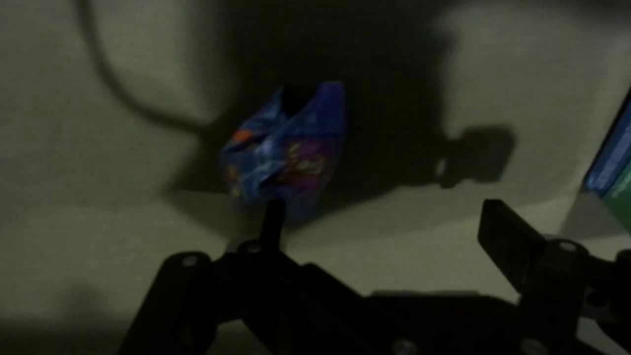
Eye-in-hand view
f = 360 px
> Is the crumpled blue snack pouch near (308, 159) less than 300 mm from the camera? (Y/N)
Y
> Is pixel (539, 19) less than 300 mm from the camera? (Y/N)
Y
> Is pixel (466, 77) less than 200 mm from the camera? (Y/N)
Y
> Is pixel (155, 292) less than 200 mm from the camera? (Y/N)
Y
